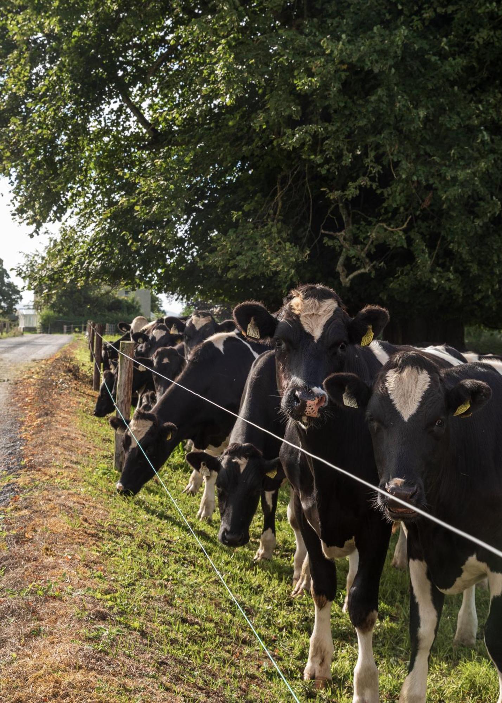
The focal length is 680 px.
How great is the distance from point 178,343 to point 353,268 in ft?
14.7

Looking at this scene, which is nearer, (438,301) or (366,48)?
(366,48)

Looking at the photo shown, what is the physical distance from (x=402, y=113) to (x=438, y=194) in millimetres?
1608

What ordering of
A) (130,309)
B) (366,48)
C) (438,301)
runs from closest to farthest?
1. (366,48)
2. (438,301)
3. (130,309)

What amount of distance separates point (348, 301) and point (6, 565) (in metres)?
11.6

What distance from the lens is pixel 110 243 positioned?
1627cm

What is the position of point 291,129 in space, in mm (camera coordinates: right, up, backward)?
(826, 4516, -13828)

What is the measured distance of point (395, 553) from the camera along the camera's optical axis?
721cm

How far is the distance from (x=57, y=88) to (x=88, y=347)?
22721mm

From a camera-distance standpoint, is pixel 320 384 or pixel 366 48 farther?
pixel 366 48

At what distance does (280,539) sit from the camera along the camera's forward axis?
7.93 m

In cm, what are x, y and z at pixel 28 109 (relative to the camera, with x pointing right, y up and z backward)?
(-615, 671, -1881)

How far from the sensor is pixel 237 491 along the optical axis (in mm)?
6316

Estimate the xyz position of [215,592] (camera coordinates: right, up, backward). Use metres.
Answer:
(-0.32, -2.16, -6.09)

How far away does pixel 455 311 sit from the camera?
16047 mm

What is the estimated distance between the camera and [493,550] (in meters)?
2.46

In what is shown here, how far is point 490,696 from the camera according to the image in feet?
15.0

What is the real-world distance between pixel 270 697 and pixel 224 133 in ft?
42.0

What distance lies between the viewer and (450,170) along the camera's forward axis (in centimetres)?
1204

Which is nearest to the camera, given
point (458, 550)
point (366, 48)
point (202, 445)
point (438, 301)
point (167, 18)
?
point (458, 550)

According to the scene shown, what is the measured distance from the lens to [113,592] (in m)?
5.48

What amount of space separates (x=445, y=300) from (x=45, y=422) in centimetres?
894

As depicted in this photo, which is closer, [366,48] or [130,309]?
[366,48]
